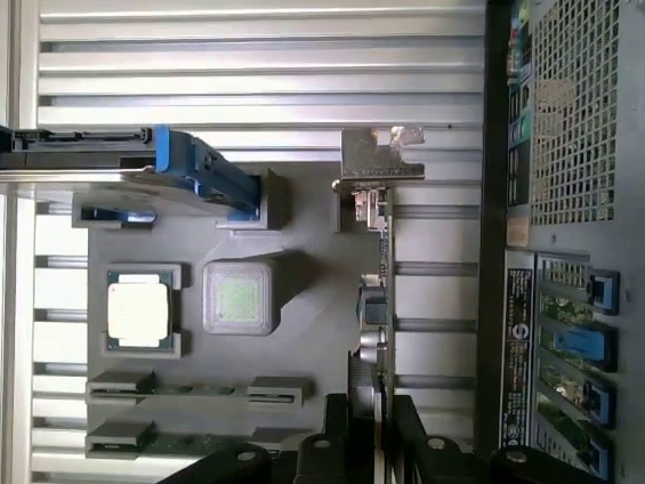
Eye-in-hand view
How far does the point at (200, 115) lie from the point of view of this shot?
~323 mm
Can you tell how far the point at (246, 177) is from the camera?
~243 mm
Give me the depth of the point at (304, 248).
~307 mm
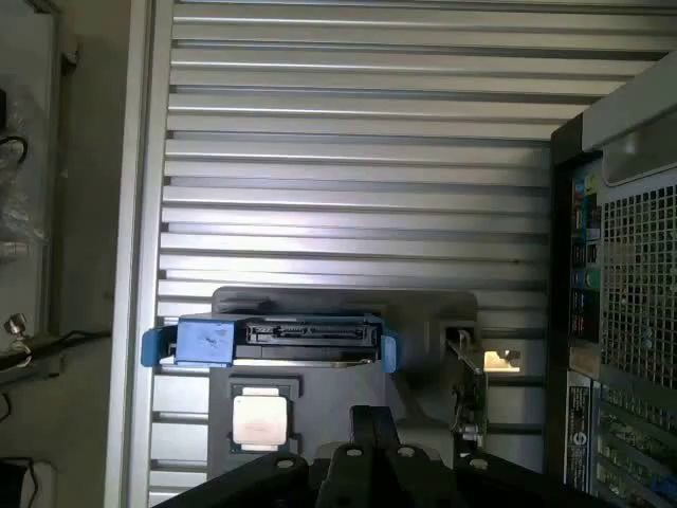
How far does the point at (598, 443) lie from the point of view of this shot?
~312 mm
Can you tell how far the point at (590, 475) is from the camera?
~317 mm
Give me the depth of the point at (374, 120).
~354 mm
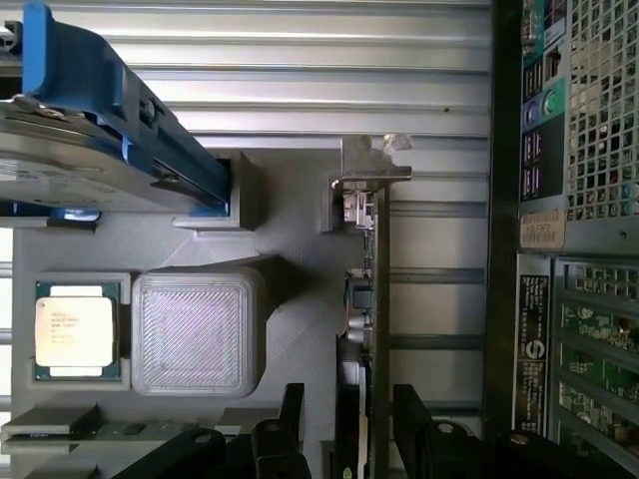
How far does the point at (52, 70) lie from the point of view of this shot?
~66 mm
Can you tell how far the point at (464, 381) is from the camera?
~231 mm
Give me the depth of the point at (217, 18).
~234 mm
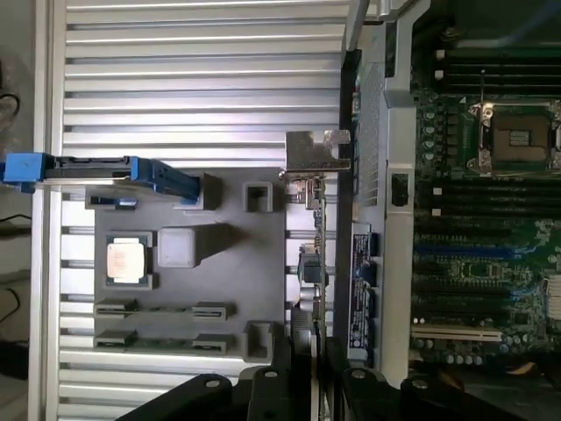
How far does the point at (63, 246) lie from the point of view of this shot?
~401 mm
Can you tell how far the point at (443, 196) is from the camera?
~345 mm
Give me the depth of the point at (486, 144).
~343 mm
